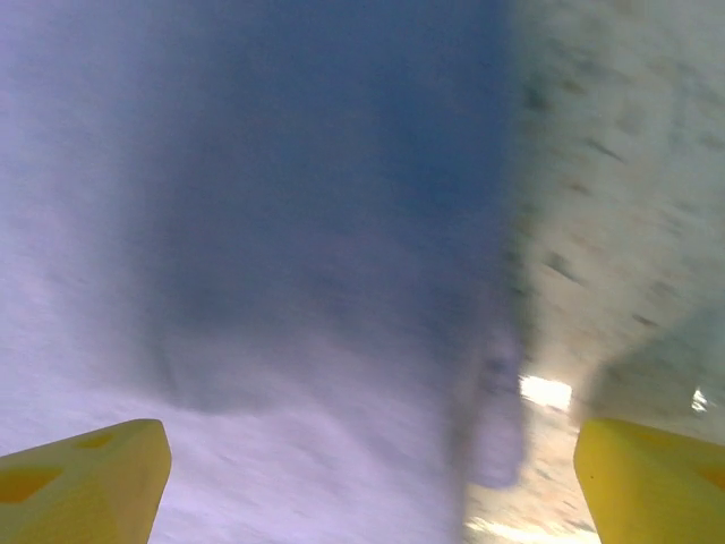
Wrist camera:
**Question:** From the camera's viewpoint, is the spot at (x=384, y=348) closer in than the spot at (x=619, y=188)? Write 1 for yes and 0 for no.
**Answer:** 0

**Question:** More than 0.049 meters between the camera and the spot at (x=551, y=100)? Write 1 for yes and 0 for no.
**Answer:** 1

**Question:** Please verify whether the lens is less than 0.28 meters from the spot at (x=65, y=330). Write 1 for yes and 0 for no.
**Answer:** 1

